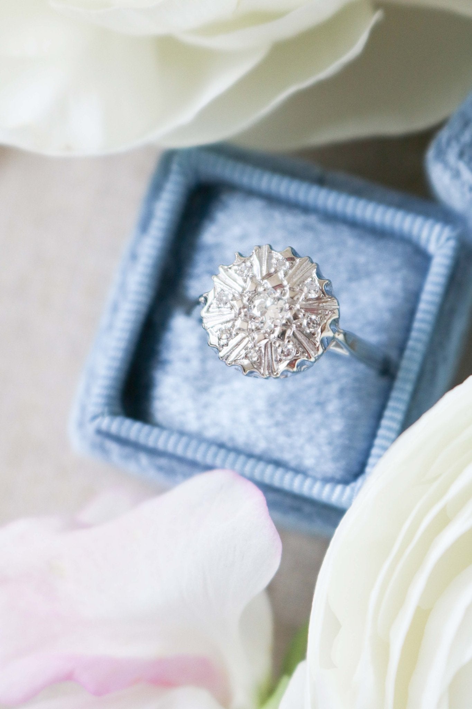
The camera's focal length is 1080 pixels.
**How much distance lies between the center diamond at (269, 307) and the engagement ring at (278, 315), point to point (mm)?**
1 mm

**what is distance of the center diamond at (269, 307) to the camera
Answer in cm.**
10 cm

